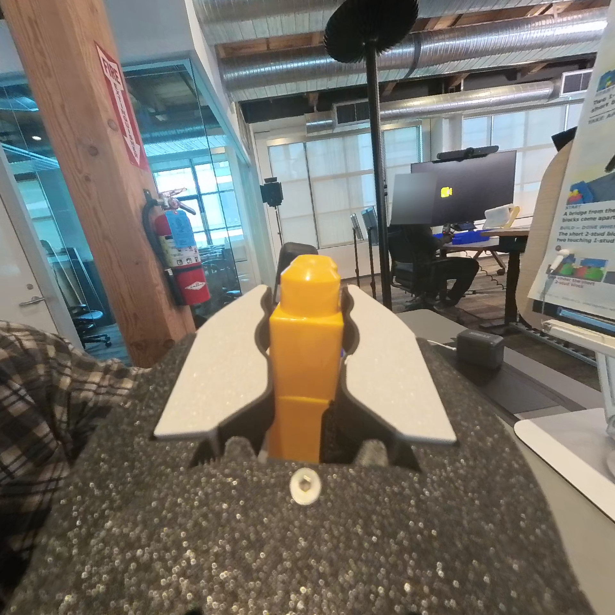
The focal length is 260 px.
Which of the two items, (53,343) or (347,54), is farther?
(347,54)

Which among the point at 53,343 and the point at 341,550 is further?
the point at 53,343

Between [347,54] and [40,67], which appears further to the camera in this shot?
[347,54]

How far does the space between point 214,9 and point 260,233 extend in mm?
2893

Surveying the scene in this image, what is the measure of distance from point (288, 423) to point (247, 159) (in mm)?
4791

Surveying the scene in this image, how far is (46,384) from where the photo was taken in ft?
1.201

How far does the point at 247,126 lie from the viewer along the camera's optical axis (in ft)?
14.257

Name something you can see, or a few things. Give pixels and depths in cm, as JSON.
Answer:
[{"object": "stand", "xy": [605, 391], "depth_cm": 32.0}, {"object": "small dark box", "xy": [479, 346], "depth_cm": 51.5}, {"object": "wooden pillar", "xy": [83, 166], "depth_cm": 72.6}, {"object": "black pole", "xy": [376, 166], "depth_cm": 130.1}]

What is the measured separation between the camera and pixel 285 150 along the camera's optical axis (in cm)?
490.3

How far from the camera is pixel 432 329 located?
73.8 cm

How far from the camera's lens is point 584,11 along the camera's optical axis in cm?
283.3

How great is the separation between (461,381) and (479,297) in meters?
3.905

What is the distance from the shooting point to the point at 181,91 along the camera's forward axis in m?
3.293

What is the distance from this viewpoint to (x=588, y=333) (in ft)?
0.903

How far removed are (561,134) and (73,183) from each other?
2.318 metres

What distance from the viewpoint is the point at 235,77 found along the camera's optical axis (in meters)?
2.751

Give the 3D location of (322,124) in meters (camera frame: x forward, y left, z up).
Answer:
(4.154, -0.245, 2.947)

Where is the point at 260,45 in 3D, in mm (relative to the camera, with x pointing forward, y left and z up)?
(2910, 526, 2953)
